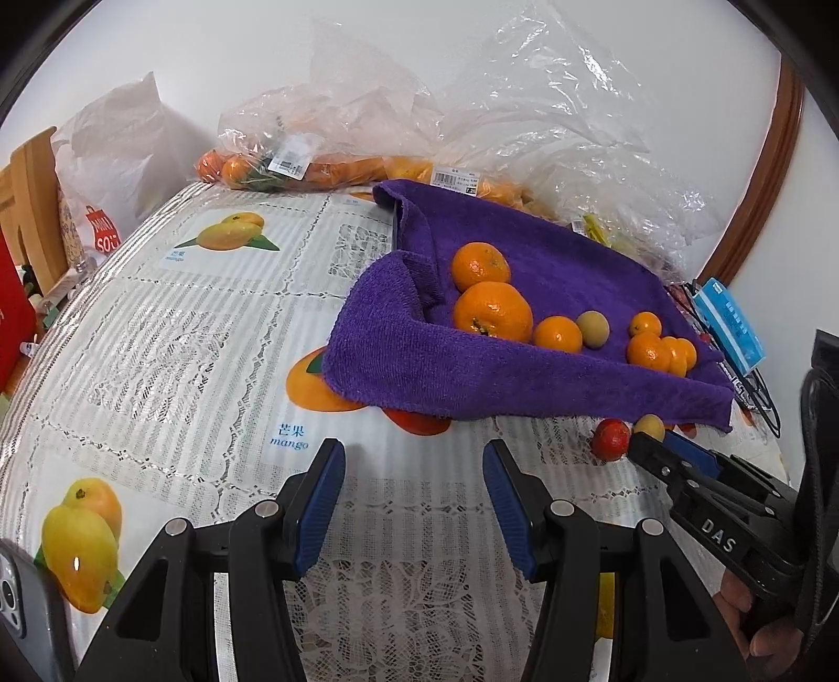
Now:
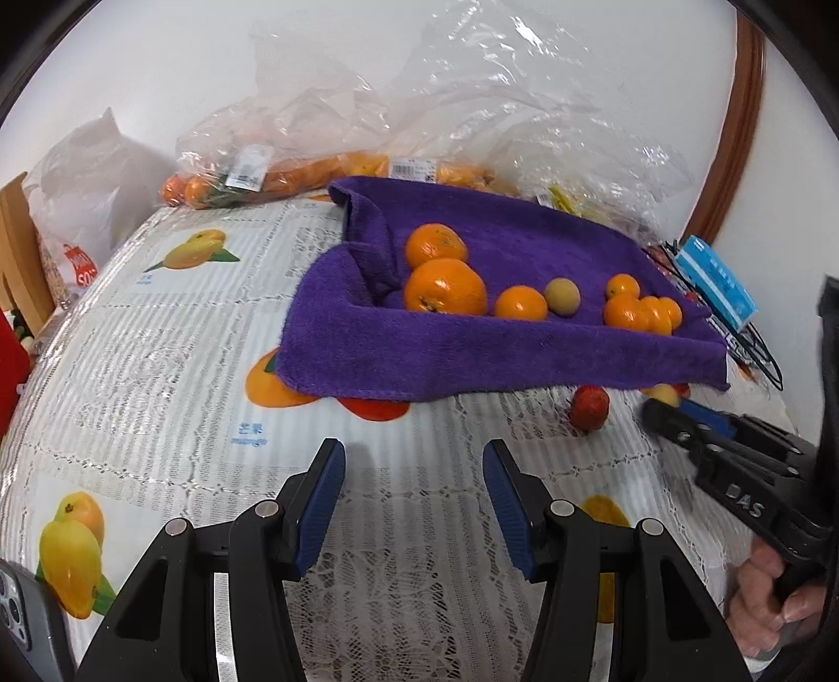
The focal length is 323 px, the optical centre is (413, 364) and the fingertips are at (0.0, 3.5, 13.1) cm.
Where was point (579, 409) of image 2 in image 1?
[602, 440]
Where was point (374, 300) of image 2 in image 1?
[424, 314]
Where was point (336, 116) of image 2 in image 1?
[392, 117]
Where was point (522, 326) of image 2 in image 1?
[564, 358]
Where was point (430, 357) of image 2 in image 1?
[480, 379]
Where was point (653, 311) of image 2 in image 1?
[672, 351]
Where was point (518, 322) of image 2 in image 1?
[559, 354]
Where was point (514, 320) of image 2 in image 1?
[555, 351]
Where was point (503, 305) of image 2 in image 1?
[545, 334]
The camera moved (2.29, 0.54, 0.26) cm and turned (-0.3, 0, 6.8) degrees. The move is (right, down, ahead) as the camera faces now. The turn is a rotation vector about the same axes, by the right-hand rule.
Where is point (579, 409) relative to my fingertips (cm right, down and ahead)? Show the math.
Match in image 1: (602, 440)
Lens distortion: too large to triangulate
Depth: about 15.0 cm
Right of the camera: about 8.6 cm
Down from the camera: about 2.3 cm
From the fingertips = (right, down, depth) - fingertips = (8.6, 2.3, 15.0) - (0.0, 3.5, 13.1) = (8.6, -1.2, 1.9) cm
Would closing now pinch that exact spot? no
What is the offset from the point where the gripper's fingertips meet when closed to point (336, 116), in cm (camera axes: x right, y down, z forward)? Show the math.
Match in image 1: (392, 117)
Lens distortion: too large to triangulate
Depth: about 21.1 cm
Right of the camera: about -6.6 cm
Down from the camera: about -21.4 cm
From the fingertips = (right, down, depth) - fingertips = (-6.6, -21.4, 21.1) - (0.0, 3.5, 13.1) = (-6.6, -24.9, 8.0) cm
Would closing now pinch that exact spot? no
